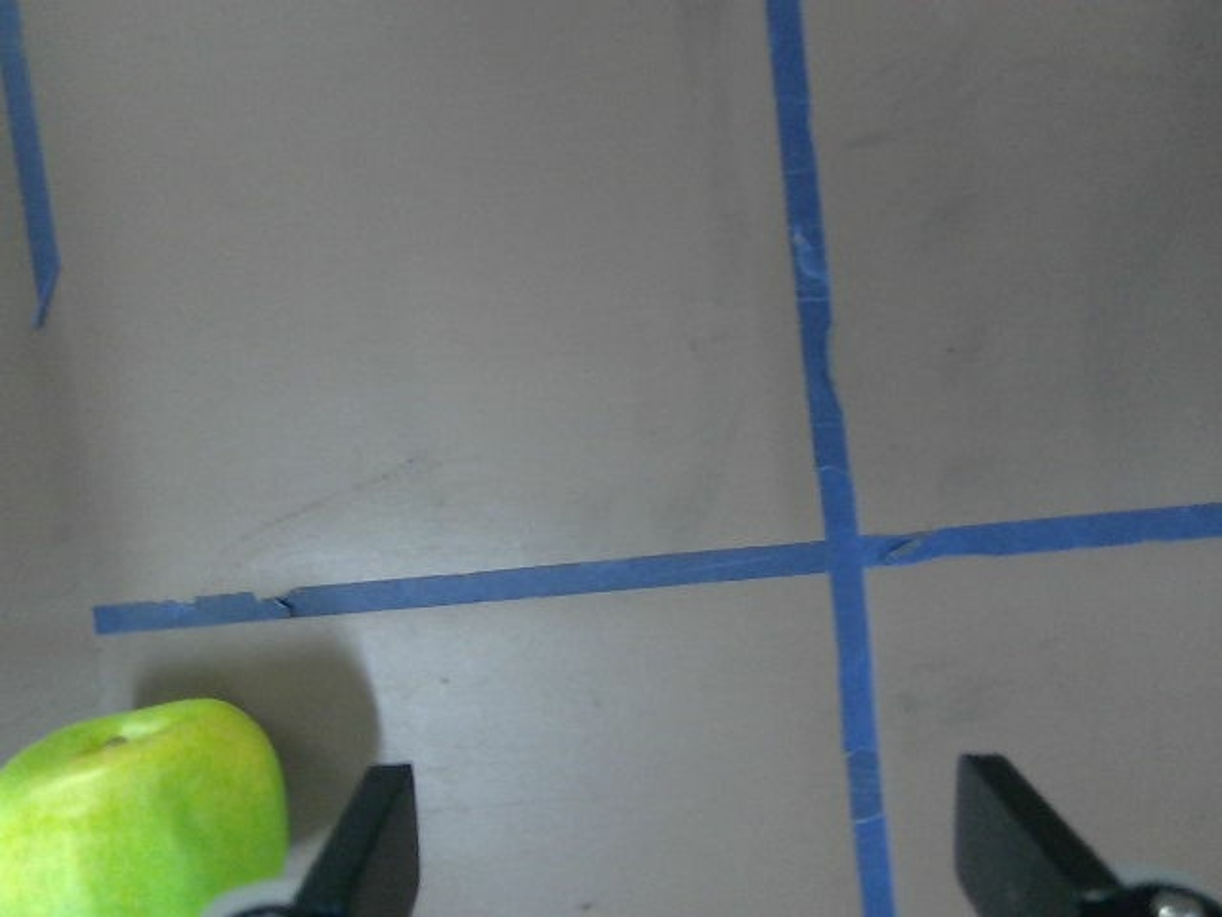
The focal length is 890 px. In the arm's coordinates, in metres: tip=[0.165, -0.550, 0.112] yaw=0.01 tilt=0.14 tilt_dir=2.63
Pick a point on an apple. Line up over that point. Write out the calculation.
Apple: at (142, 812)
Where the gripper would land: (700, 627)
Offset right in the image ≈ -0.146 m
Offset up in the image ≈ -0.037 m
Image right, in the arm's axes = (cos(yaw), sin(yaw)) = (cos(0.01), sin(0.01)) = (1.000, 0.010)
Image up, in the arm's axes = (-sin(yaw), cos(yaw)) = (-0.010, 1.000)
Move = offset right · image right + offset up · image up = -0.146 · (1.000, 0.010) + (-0.037) · (-0.010, 1.000) = (-0.146, -0.038) m
New position = tip + move = (0.165, -0.550) + (-0.146, -0.038) = (0.019, -0.588) m
Distance to move = √((-0.146)² + (-0.038)²) = 0.151 m
Lined up to begin with (within 0.02 m)? 0.151 ≥ 0.02, so no
